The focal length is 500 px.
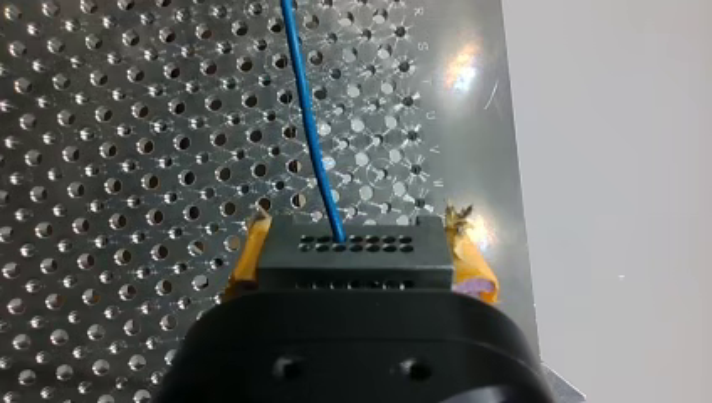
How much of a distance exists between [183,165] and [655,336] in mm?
305

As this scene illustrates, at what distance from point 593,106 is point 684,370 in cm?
17.5

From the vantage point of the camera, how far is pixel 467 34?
0.979ft

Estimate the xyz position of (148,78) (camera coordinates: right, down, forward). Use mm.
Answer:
(-117, -73, 285)

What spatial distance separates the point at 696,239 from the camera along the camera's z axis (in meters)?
0.317

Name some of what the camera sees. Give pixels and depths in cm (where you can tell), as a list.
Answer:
- silver table [125,126]: 28.7 cm
- black block-shaped connector [353,252]
- cable [308,123]

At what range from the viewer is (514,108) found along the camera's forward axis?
1.020 ft

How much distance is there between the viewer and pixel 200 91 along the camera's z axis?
11.33 inches

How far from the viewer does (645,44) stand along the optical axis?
31.1 cm

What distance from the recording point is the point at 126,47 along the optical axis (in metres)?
0.284

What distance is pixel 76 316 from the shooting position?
0.286 m

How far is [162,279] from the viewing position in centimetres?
28.8

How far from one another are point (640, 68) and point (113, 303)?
0.344 meters

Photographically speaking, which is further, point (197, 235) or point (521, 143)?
point (521, 143)

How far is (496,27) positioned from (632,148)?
11.3cm

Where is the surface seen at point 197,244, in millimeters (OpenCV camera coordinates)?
(-91, 22, 291)

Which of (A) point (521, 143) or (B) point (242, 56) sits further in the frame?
(A) point (521, 143)
